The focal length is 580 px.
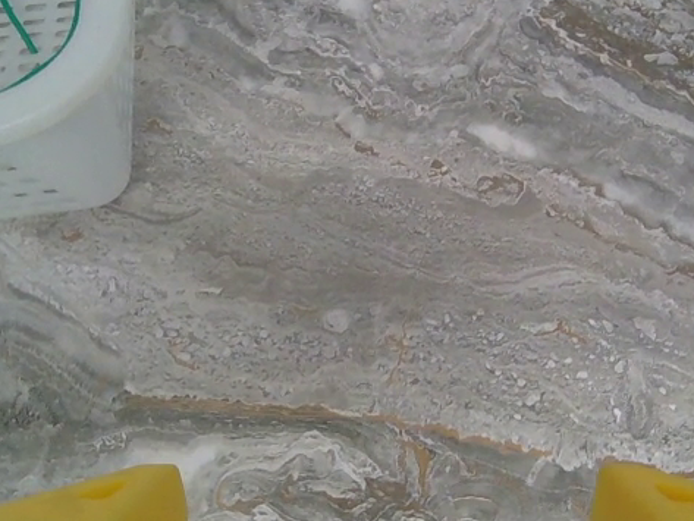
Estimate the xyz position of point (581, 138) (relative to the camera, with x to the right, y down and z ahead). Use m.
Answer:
(0.109, -0.056, 0.263)

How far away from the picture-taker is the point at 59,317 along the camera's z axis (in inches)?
9.38

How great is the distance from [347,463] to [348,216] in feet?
0.336

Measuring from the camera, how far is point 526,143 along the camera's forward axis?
0.263 m

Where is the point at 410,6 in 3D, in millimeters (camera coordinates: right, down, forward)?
(33, -130, 298)

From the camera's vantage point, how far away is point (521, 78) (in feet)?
0.911

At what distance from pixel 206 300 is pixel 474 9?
7.83 inches

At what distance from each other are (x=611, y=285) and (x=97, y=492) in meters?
0.211

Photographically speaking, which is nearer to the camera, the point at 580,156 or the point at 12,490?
the point at 12,490

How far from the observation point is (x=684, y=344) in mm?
222

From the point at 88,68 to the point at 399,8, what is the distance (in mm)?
190

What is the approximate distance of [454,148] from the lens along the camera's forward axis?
0.862 feet

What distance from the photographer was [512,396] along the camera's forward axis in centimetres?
21.7

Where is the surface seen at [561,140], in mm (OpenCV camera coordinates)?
(99, -56, 263)

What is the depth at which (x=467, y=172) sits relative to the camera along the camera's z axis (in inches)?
10.15

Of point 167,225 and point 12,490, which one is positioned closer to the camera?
point 12,490

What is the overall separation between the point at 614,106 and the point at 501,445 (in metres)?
0.170

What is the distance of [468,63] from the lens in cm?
28.2

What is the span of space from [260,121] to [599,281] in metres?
0.167

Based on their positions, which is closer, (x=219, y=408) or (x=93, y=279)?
(x=219, y=408)

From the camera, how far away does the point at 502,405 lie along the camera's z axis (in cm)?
21.6

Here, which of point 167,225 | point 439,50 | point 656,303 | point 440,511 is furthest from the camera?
point 439,50

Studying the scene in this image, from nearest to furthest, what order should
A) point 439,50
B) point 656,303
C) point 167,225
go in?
1. point 656,303
2. point 167,225
3. point 439,50
